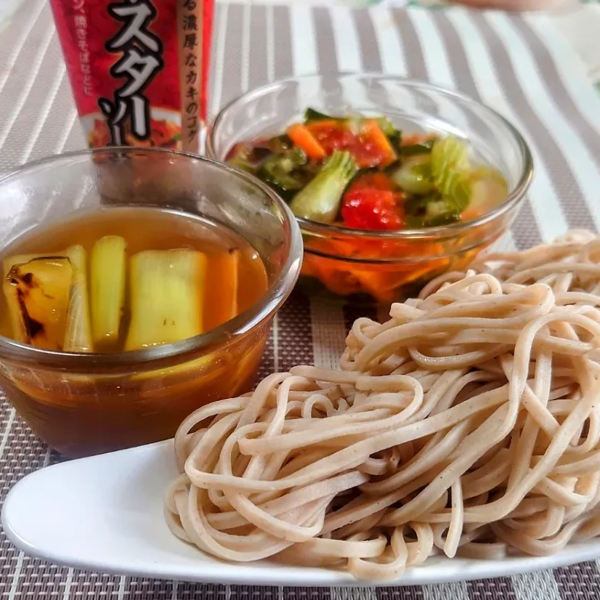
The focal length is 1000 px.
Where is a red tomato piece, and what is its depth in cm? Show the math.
Location: (348, 144)
Edge pixels: (310, 126), (382, 160)
Apparent size = √((382 - 310)² + (160 - 126)²) = 80 px
Physical size ≈ 3.2 cm
Depth = focal length × physical size / apparent size = 1000 × 3.2 / 80 = 40.0 cm
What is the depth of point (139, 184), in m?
0.358
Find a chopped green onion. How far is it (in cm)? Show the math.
Location: (78, 304)
Edge pixels: (78, 244), (78, 351)
Apparent size = 351 - 244 = 107 px
Physical size ≈ 3.4 cm
Depth = focal length × physical size / apparent size = 1000 × 3.4 / 107 = 31.8 cm
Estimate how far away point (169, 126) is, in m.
0.372
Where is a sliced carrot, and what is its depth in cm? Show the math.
Location: (378, 140)
Edge pixels: (365, 120), (392, 160)
Apparent size = √((392 - 365)² + (160 - 120)²) = 48 px
Physical size ≈ 1.9 cm
Depth = focal length × physical size / apparent size = 1000 × 1.9 / 48 = 39.6 cm
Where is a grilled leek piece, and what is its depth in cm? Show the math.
Location: (107, 288)
Edge pixels: (104, 343), (110, 236)
Apparent size = √((110 - 104)² + (343 - 236)²) = 107 px
Physical size ≈ 3.5 cm
Depth = focal length × physical size / apparent size = 1000 × 3.5 / 107 = 32.7 cm
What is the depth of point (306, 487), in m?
0.289
